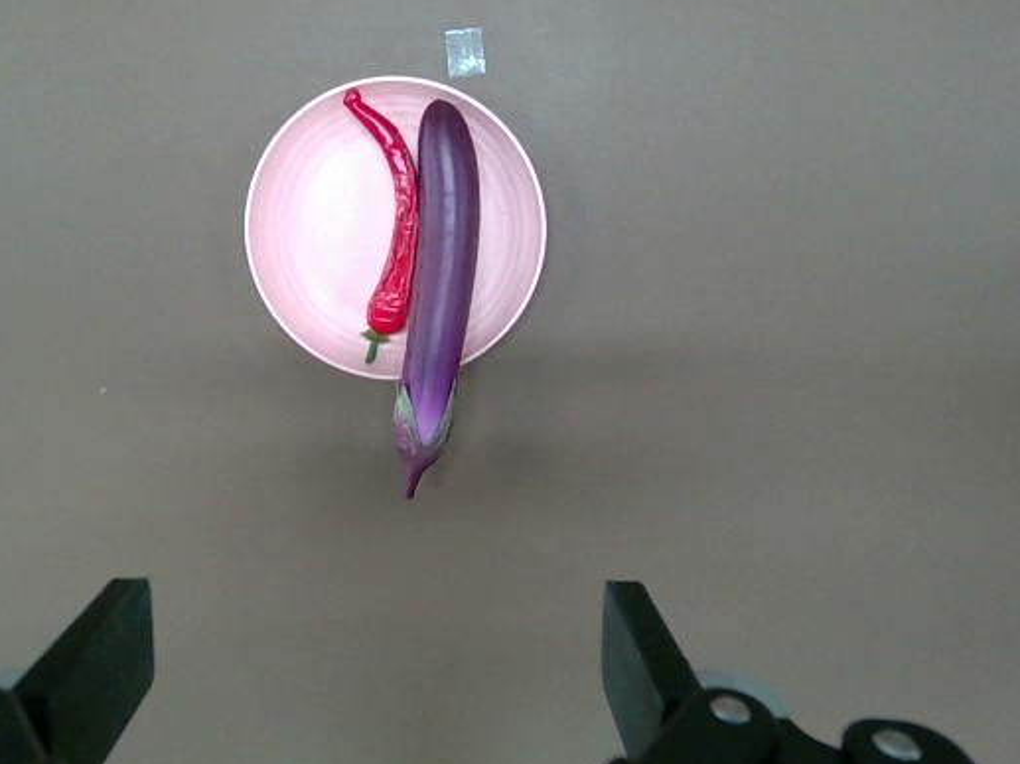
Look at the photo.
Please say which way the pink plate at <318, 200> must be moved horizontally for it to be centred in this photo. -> Right.
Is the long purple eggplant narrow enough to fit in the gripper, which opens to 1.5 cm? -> Nope.
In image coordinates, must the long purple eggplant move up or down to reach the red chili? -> Down.
